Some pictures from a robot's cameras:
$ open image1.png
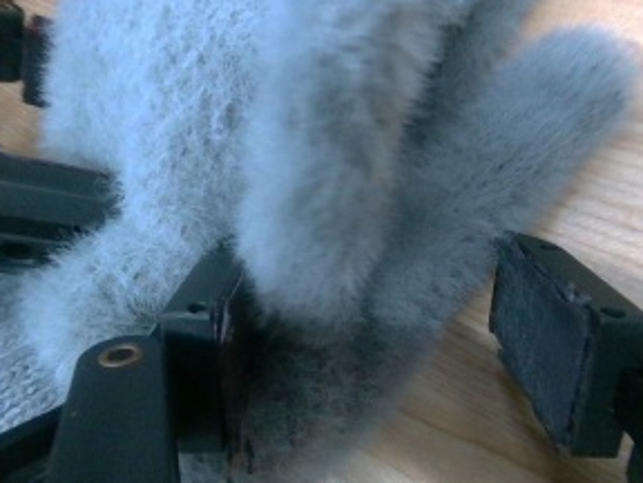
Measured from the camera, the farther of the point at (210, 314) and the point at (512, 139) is the point at (512, 139).
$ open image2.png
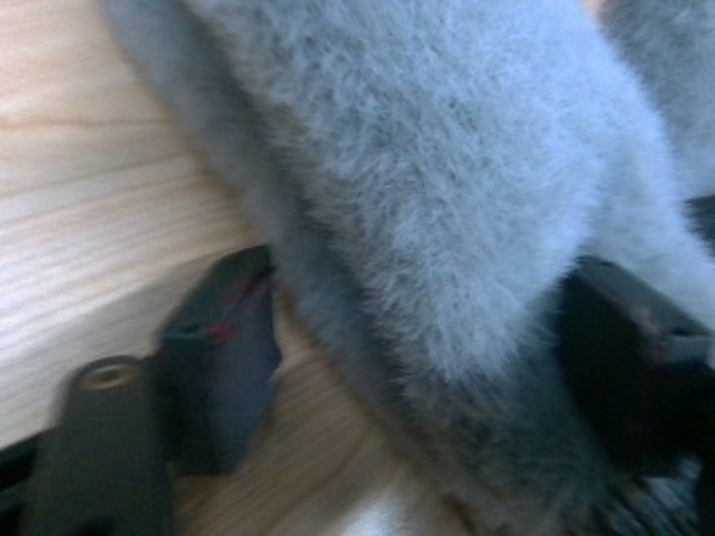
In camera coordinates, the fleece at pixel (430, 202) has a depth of 3.0 inches.
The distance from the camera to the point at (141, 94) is 4.6 inches.
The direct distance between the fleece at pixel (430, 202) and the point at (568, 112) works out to 1.2 inches.
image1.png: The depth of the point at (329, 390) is 3.6 inches.
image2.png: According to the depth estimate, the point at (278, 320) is 3.9 inches from the camera.
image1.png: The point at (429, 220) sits 3.8 inches from the camera.
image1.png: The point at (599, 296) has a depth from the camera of 2.7 inches.
